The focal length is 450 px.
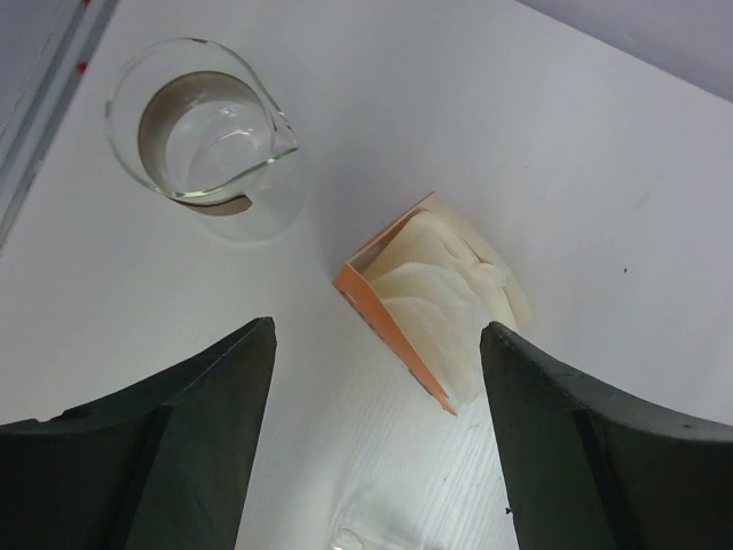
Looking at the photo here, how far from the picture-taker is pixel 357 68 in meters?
0.338

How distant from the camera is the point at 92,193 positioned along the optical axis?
32.2cm

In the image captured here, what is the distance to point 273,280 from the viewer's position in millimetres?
328

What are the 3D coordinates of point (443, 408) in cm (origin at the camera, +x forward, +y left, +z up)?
(32.4, -5.2, -9.6)

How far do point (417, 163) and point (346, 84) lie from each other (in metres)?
0.080

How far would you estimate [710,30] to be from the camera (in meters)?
0.306

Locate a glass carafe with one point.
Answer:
(206, 128)

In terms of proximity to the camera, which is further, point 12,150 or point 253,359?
point 12,150

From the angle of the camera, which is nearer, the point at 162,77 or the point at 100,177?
the point at 162,77

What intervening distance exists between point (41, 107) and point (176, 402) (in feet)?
1.210

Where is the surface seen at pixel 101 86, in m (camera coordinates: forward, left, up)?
(0.325, 0.199, 0.139)

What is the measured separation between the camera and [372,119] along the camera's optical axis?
1.106 ft

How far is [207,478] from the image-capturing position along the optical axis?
9.4cm

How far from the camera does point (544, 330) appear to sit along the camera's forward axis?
34.0 centimetres

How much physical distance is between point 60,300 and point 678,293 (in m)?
0.466

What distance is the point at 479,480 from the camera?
33.2cm

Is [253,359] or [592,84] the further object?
[592,84]

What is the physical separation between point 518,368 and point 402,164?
25.2cm
